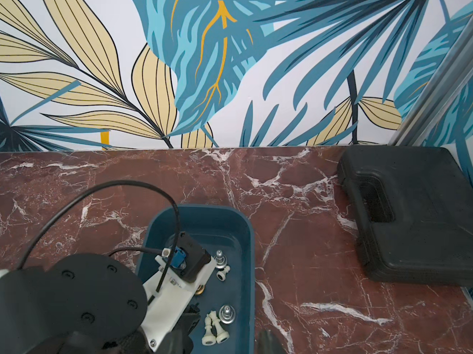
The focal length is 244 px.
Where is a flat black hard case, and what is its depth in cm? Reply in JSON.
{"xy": [420, 223], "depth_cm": 36.8}
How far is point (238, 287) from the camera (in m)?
0.387
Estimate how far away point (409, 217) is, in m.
0.373
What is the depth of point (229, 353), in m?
0.339
